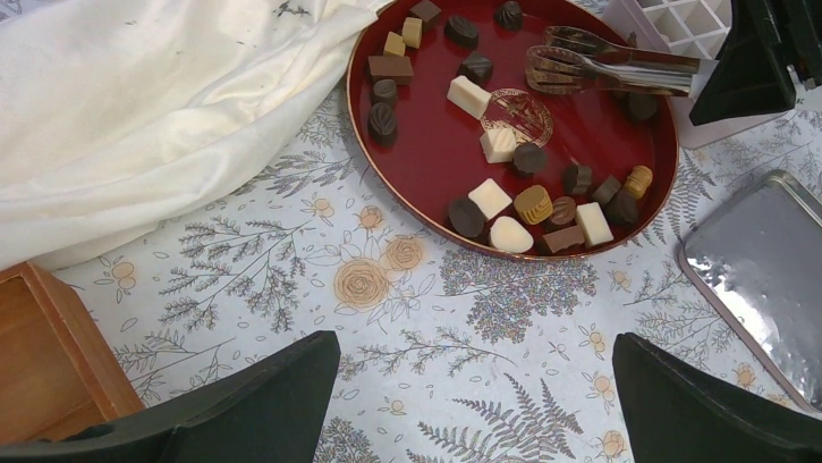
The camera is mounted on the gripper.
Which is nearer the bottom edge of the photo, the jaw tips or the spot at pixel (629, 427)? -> the spot at pixel (629, 427)
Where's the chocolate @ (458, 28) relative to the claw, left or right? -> left
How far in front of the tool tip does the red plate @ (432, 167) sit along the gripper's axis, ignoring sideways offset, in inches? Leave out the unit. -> 9.8
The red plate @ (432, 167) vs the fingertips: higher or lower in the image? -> higher
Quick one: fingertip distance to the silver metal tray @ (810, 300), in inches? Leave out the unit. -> 16.9
